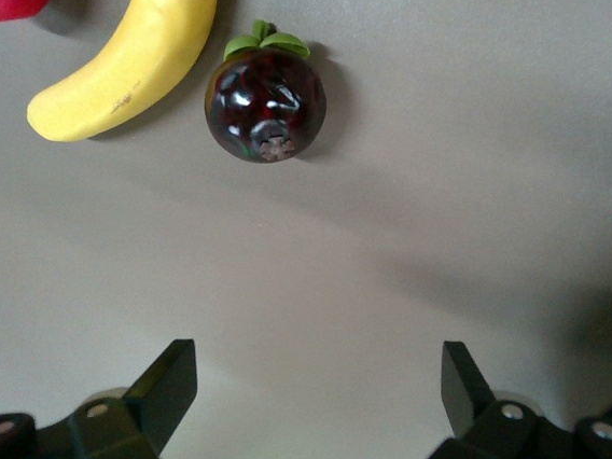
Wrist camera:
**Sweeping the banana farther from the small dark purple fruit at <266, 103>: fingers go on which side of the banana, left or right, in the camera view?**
Right

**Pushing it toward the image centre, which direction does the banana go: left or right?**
Right

